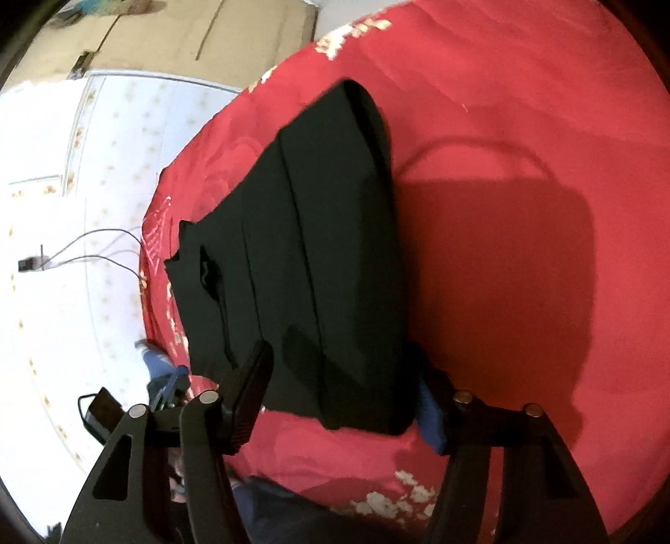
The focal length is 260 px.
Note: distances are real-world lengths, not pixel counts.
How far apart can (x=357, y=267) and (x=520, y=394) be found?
89mm

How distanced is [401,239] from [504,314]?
55 millimetres

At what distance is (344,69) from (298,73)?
6.0 centimetres

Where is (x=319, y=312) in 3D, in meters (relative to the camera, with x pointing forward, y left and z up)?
(0.127, 0.006, -0.016)

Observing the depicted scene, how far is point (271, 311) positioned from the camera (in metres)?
0.162

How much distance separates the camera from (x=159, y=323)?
647 mm

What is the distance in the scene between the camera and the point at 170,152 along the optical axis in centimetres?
64.7

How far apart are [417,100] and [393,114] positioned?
0.016 metres

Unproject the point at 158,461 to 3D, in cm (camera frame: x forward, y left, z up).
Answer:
(5.0, 5.2, -5.4)

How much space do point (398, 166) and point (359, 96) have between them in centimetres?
3.9

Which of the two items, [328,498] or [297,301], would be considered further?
[328,498]

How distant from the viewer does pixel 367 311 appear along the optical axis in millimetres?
108

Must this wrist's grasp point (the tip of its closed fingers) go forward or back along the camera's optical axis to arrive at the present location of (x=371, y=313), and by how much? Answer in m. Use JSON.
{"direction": "back", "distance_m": 0.022}

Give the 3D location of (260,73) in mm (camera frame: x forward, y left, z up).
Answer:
(793, 302, 871)

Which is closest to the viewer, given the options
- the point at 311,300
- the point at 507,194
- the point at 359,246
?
the point at 507,194

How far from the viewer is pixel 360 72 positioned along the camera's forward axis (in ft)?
0.418

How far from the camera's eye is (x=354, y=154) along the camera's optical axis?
0.324 ft

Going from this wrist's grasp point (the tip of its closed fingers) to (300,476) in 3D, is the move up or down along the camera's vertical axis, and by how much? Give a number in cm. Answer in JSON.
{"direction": "down", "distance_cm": 17.1}

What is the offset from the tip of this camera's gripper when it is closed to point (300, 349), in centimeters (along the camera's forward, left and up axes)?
(1.5, 1.9, -0.3)

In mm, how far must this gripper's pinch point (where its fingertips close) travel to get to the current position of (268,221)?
87

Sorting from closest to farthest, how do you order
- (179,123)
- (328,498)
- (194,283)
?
(328,498), (194,283), (179,123)

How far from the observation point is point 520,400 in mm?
76

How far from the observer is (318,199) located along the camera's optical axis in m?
0.116

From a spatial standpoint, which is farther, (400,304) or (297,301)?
(297,301)

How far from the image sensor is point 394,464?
0.126 m

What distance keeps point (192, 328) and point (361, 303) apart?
0.961 ft

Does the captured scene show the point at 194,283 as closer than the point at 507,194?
No
